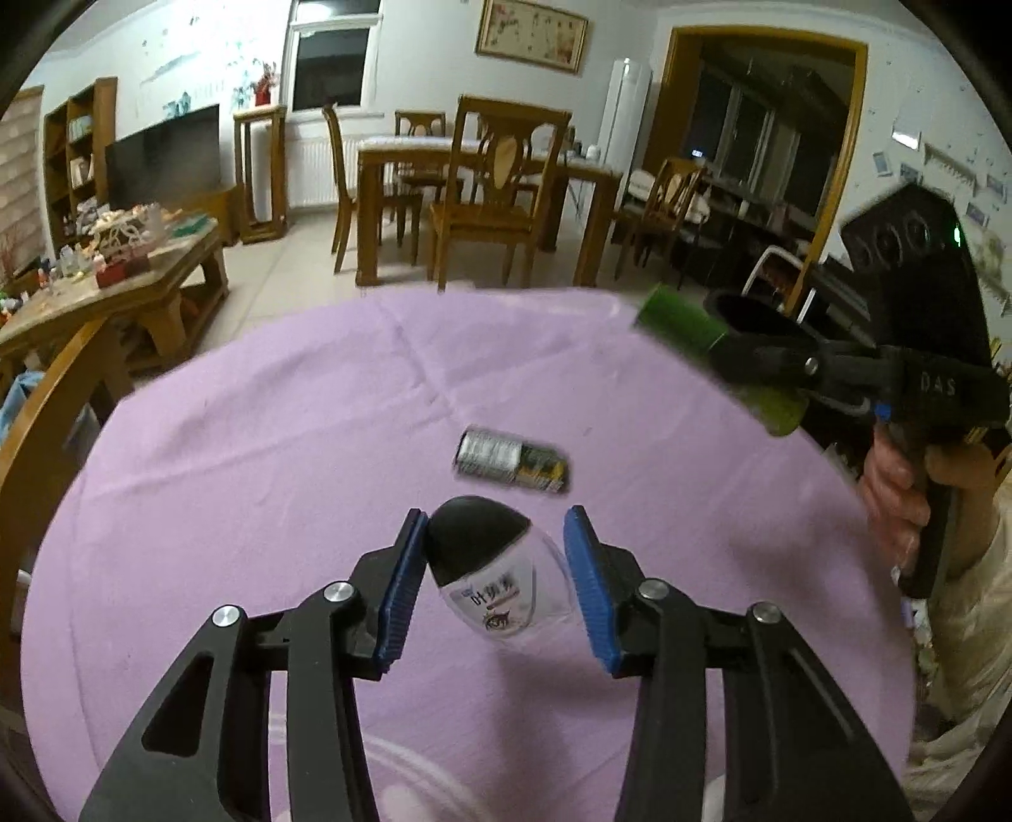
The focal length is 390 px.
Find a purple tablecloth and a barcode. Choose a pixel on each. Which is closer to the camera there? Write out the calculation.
Purple tablecloth: pixel (253, 480), depth ~ 16.5 cm
Barcode: pixel (510, 459), depth ~ 20.1 cm
Depths: 16.5 < 20.1
Closer: purple tablecloth
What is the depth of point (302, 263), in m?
2.100
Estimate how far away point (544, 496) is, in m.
0.189
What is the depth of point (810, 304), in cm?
153.2
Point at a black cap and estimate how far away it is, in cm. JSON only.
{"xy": [471, 533], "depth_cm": 10.9}
